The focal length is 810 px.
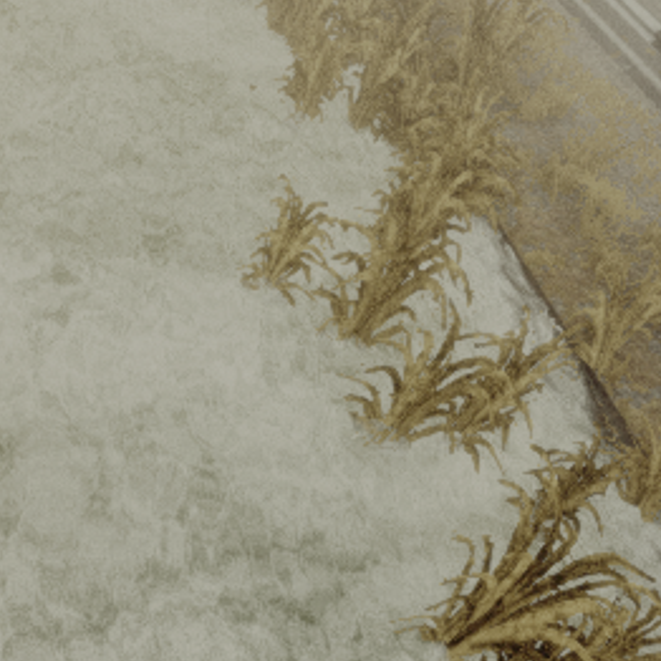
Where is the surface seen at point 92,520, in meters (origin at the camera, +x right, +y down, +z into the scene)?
(-1.58, 1.18, 5.49)

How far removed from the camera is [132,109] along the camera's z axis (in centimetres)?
789

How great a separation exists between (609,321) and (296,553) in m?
3.09

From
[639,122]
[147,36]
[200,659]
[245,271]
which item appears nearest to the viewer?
[200,659]

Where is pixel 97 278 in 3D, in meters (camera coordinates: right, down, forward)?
(-1.94, -0.44, 6.56)

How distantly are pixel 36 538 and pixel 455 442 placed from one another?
314 cm

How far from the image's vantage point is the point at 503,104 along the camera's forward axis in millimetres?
9535

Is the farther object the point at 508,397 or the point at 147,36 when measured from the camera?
the point at 147,36

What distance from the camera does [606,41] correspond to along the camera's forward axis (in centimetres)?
1142

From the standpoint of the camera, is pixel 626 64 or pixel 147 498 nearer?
pixel 147 498

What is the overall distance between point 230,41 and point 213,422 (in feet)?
16.7

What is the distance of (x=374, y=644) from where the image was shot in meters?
5.83

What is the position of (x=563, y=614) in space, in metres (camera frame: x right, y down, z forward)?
(1.11, 1.33, 4.67)

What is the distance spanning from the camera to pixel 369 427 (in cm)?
646

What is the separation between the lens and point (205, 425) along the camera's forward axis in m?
6.21

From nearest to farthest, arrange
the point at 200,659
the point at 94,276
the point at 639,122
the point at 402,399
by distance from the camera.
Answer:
the point at 200,659 < the point at 402,399 < the point at 94,276 < the point at 639,122

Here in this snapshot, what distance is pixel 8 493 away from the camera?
5355mm

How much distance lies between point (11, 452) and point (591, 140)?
649 centimetres

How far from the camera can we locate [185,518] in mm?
5761

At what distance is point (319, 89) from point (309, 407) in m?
3.37

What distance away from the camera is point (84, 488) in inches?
220

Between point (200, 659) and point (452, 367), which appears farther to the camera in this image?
point (452, 367)

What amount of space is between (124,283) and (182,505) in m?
1.88
